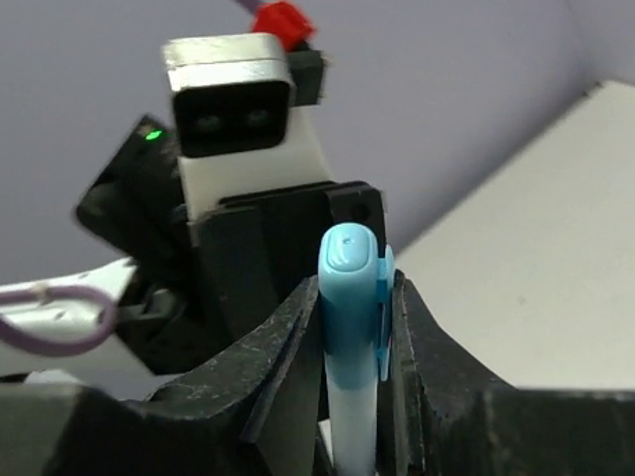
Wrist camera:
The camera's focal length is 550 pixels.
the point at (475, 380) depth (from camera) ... 7.8 cm
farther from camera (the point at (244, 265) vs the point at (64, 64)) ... the point at (64, 64)
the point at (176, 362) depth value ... 34.2 cm
